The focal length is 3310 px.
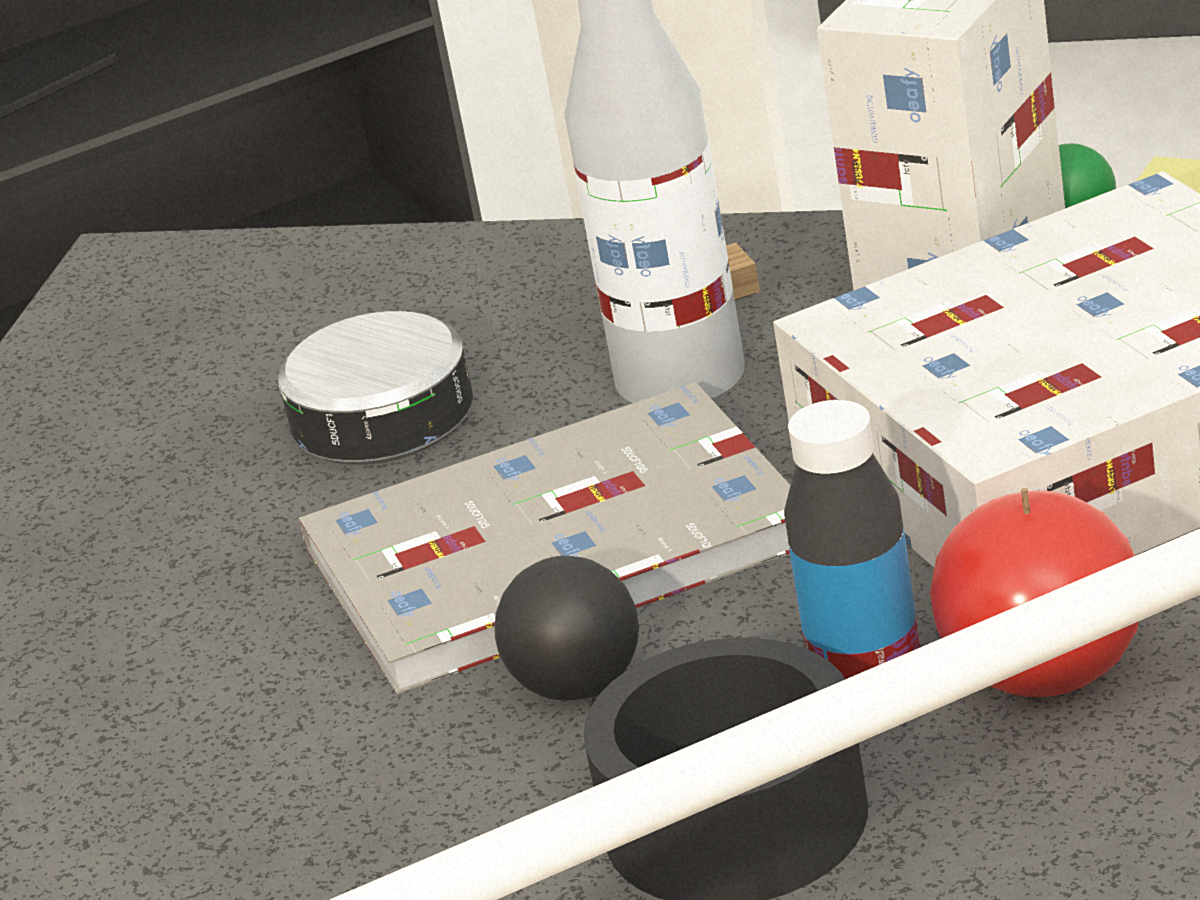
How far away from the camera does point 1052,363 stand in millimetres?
1341

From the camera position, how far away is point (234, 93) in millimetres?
2430

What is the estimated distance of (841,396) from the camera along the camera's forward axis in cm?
136.8

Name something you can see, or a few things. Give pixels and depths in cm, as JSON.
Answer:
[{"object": "ball", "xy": [566, 627], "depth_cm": 127.0}]

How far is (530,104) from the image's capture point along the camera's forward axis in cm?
331.7

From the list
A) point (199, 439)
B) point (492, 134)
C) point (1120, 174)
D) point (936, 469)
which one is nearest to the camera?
point (936, 469)

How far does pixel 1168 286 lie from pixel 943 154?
4.77 inches

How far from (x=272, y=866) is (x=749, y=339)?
39.9 centimetres

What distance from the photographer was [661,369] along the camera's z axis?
58.12 inches

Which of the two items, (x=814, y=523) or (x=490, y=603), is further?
(x=490, y=603)

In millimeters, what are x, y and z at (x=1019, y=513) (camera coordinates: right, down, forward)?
(156, 24, 1234)

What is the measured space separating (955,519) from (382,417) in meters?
0.292

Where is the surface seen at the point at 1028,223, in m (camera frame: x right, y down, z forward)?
(0.187, -0.099, 1.444)

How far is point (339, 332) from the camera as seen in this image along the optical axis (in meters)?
1.524

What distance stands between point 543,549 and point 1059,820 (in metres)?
0.277

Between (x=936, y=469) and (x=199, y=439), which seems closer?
(x=936, y=469)

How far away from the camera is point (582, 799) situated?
0.952 meters

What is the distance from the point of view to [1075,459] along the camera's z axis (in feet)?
4.239
